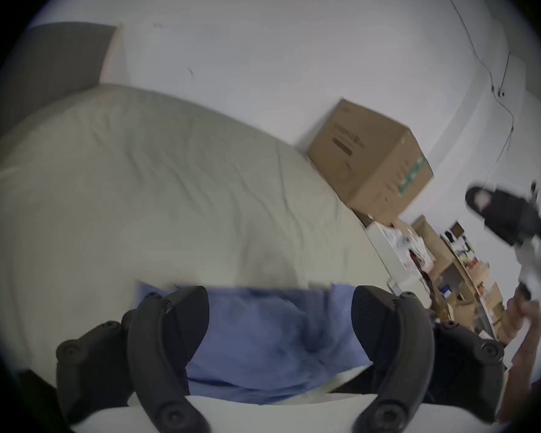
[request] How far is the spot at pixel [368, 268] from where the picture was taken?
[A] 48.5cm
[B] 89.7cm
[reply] [A]
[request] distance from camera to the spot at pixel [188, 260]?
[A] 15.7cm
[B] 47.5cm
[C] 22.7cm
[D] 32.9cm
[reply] [C]
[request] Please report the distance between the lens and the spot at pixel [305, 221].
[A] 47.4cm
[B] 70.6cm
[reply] [A]
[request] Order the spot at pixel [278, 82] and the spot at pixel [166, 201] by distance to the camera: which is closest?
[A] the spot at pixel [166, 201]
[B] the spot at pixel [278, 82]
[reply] [A]
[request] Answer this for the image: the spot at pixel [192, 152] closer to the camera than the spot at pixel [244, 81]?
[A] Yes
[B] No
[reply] [A]
